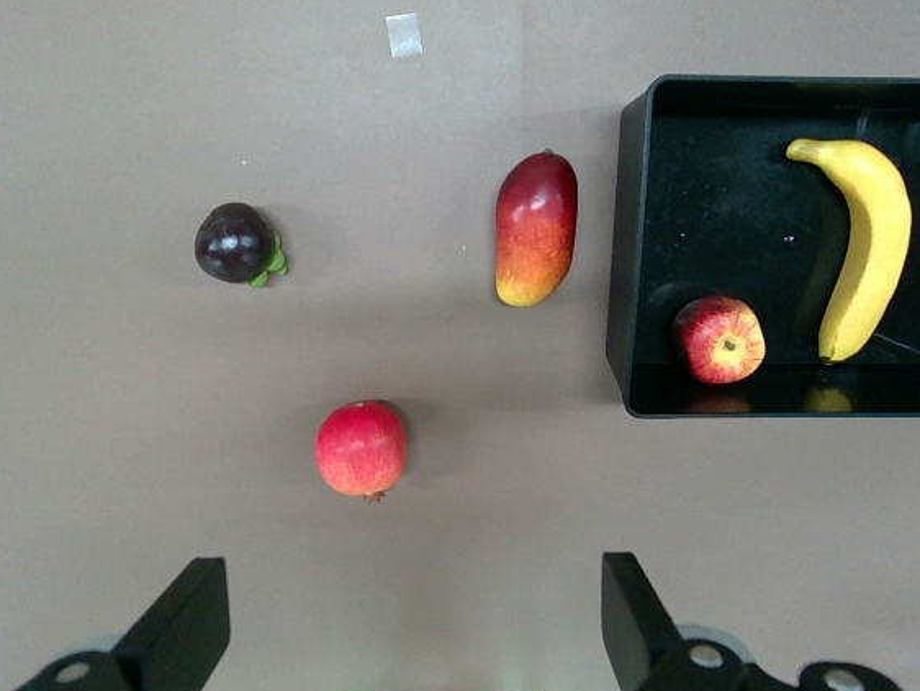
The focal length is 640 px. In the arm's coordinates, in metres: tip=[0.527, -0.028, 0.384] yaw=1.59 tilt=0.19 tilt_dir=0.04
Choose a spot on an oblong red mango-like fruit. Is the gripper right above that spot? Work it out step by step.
Oblong red mango-like fruit: at (539, 190)
Where the gripper would land: (443, 278)
Gap right in the picture ~ 0.073 m
Gap up in the picture ~ 0.075 m
Picture right, in the arm's axes = (cos(yaw), sin(yaw)) = (cos(1.59), sin(1.59)) = (-0.019, 1.000)
Picture up, in the arm's axes = (-sin(yaw), cos(yaw)) = (-1.000, -0.019)
Move = gap right * picture right + gap up * picture up = 0.073 * (-0.019, 1.000) + 0.075 * (-1.000, -0.019) = (-0.076, 0.072) m
Target = tip + move = (0.527, -0.028) + (-0.076, 0.072) = (0.451, 0.044) m
Length of the move = sqrt((-0.076)**2 + 0.072**2) = 0.105 m
Lined up (within 0.02 m)? 0.105 >= 0.02, so no
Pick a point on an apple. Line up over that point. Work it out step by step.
Apple: at (717, 331)
Where the gripper would land: (443, 278)
Gap right in the picture ~ 0.214 m
Gap up in the picture ~ -0.035 m
Picture right, in the arm's axes = (cos(yaw), sin(yaw)) = (cos(1.59), sin(1.59)) = (-0.019, 1.000)
Picture up, in the arm's axes = (-sin(yaw), cos(yaw)) = (-1.000, -0.019)
Move = gap right * picture right + gap up * picture up = 0.214 * (-0.019, 1.000) + (-0.035) * (-1.000, -0.019) = (0.031, 0.215) m
Target = tip + move = (0.527, -0.028) + (0.031, 0.215) = (0.558, 0.187) m
Length of the move = sqrt(0.031**2 + 0.215**2) = 0.217 m
Lined up before the move (within 0.02 m)? 0.217 >= 0.02, so no
